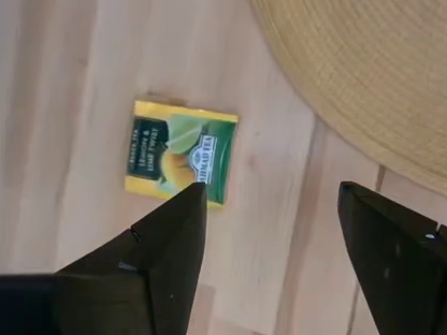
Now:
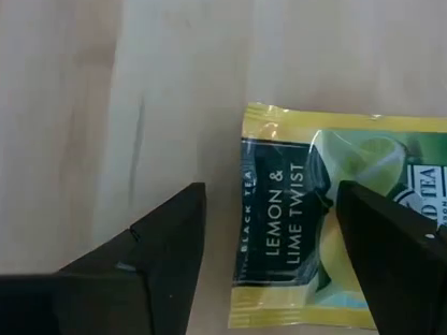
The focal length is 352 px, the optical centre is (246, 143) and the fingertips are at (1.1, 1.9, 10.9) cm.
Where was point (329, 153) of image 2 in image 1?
[170, 125]
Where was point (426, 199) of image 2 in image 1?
[205, 150]
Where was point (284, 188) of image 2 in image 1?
[149, 138]
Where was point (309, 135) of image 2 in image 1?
[164, 116]
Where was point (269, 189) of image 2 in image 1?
[142, 138]
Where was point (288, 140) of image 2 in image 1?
[154, 117]
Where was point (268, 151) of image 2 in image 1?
[144, 121]
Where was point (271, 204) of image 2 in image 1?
[142, 144]
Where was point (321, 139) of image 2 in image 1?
[169, 118]
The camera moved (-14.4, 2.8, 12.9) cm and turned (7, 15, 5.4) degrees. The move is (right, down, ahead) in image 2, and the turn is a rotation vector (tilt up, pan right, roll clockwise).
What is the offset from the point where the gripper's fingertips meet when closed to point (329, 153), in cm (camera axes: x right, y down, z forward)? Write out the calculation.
Match in image 1: (170, 125)
Lens distortion: small
Corrected for the turn = (170, 125) rotated by (-7, -15, -5.4) degrees = (65, 181)
Shift in x = 65 − 329 = -264 px
Pixels from centre = 65 − 246 = -181 px
Depth = (focal length × move right − pixels from centre × move ahead) ÷ shift = (352 × (-14.4) − (-181) × 12.9) ÷ (-264) = (-5068.8 − (-2334.9)) ÷ (-264) = -2733.9 ÷ (-264) = 10.4 cm
Right of the camera = (x − centre x) × depth ÷ focal length = (329 − 246) × 10.4 ÷ 352 = 2.5 cm
Down from the camera = (y − centre y) × depth ÷ focal length = (153 − 143) × 10.4 ÷ 352 = 0.3 cm
Offset = (right, down, depth) − fingertips = (2.5, 0.3, 10.4) − (1.1, 1.9, 10.9) = (1.4, -1.6, -0.5) cm
Between the fingers? maybe
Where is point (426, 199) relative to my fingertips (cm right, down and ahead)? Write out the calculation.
Match in image 1: (205, 150)
Lens distortion: small
Corrected for the turn = (205, 150) rotated by (-7, -15, -5.4) degrees = (108, 204)
Shift in x = 108 − 426 = -318 px
Pixels from centre = 108 − 246 = -138 px
Depth = (focal length × move right − pixels from centre × move ahead) ÷ shift = (352 × (-14.4) − (-138) × 12.9) ÷ (-318) = (-5068.8 − (-1780.2)) ÷ (-318) = -3288.6 ÷ (-318) = 10.3 cm
Right of the camera = (x − centre x) × depth ÷ focal length = (426 − 246) × 10.3 ÷ 352 = 5.3 cm
Down from the camera = (y − centre y) × depth ÷ focal length = (199 − 143) × 10.3 ÷ 352 = 1.6 cm
Offset = (right, down, depth) − fingertips = (5.3, 1.6, 10.3) − (1.1, 1.9, 10.9) = (4.2, -0.3, -0.6) cm
Between the fingers? maybe
